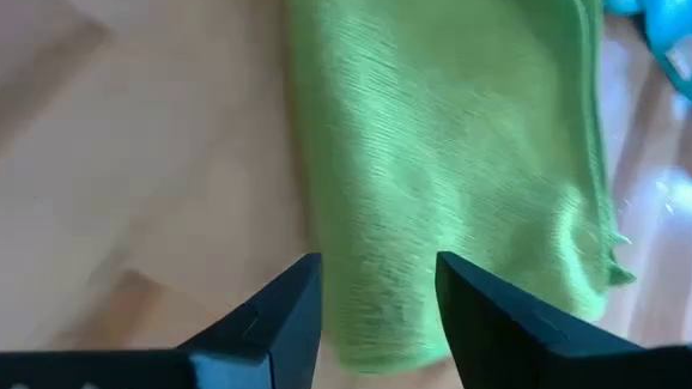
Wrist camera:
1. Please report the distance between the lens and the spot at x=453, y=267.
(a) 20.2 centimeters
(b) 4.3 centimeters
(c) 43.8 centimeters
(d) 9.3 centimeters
d
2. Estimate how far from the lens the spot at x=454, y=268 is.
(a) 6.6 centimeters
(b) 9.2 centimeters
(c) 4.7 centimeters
b
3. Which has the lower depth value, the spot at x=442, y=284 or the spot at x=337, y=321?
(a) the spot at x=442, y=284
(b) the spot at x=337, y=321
a
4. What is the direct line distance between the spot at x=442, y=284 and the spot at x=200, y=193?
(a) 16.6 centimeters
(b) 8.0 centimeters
b
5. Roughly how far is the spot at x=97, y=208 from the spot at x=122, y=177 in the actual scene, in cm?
1.1 centimeters
